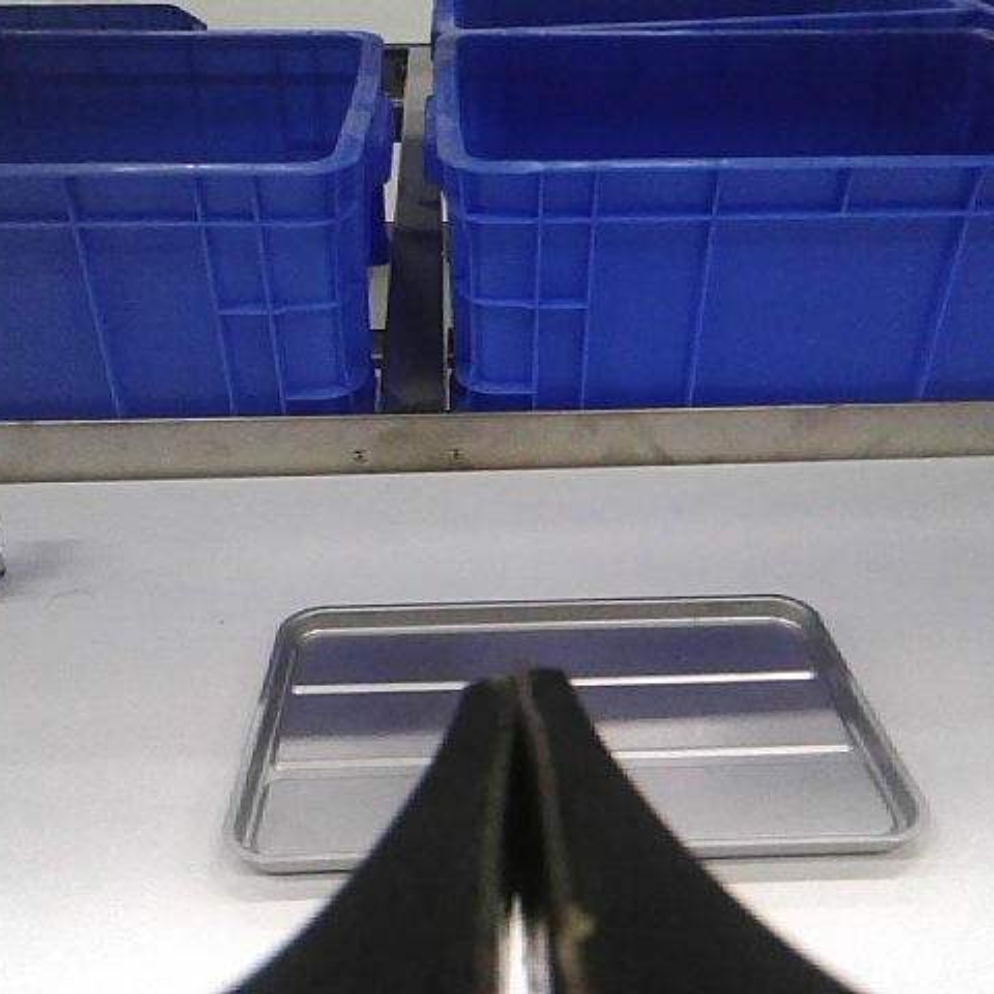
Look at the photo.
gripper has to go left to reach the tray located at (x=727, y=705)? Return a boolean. false
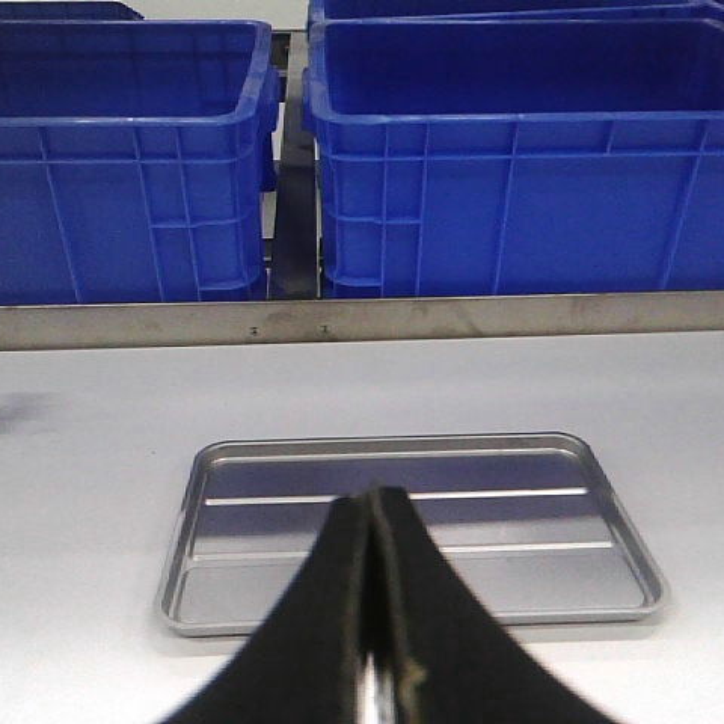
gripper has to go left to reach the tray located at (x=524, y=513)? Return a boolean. false
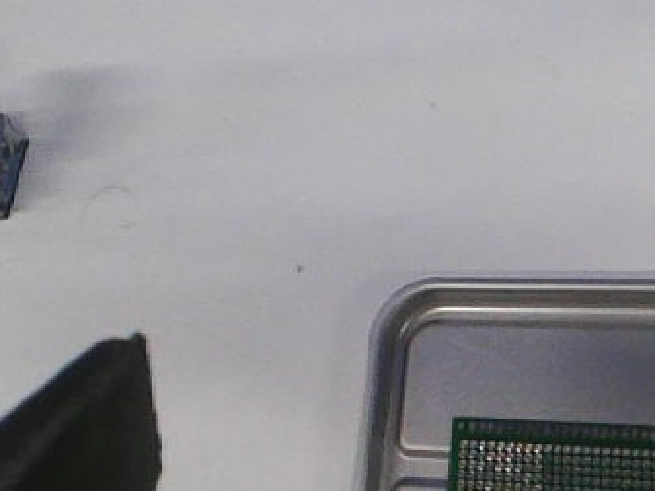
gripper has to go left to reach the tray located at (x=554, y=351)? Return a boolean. false
